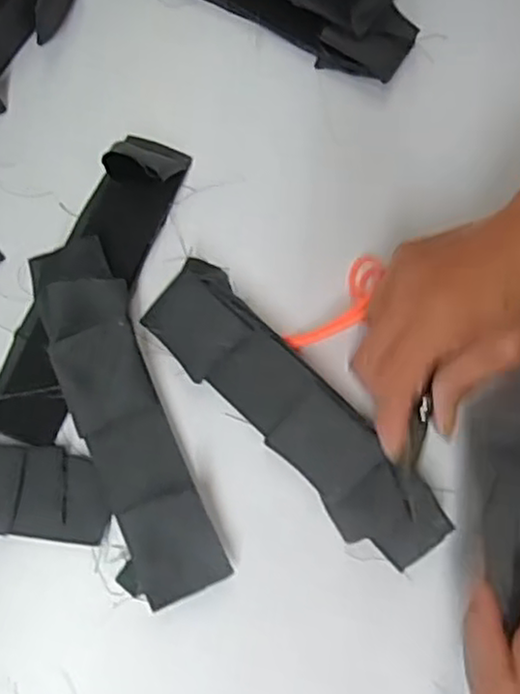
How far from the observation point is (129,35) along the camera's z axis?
0.456 m

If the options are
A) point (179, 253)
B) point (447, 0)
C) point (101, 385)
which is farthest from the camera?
point (447, 0)

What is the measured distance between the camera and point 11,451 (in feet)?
1.261

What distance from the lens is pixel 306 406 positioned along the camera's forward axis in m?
0.393

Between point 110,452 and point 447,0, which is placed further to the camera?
point 447,0

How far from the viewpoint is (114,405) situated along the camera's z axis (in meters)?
0.378

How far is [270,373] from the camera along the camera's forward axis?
39.1 centimetres

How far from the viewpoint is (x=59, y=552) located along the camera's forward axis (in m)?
0.383

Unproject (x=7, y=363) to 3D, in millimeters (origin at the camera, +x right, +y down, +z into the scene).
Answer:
(-145, 10, 393)

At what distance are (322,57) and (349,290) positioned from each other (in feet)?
0.510

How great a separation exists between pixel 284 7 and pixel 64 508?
337mm

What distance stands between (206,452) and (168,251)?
0.121m

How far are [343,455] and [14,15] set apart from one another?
328 millimetres

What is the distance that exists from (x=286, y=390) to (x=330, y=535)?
8.2 centimetres

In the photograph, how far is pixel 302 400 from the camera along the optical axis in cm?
39.3

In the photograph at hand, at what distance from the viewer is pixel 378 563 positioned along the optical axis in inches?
15.67

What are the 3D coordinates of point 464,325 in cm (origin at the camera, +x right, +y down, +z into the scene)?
(8.7, -1.0, 30.9)

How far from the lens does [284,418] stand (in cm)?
39.4

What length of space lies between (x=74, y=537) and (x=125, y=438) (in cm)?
6.0

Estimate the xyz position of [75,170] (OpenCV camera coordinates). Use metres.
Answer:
(-0.118, -0.113, 0.433)

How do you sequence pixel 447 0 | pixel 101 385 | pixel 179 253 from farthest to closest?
pixel 447 0 > pixel 179 253 > pixel 101 385

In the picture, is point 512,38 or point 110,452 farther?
point 512,38

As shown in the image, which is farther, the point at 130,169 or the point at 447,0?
the point at 447,0
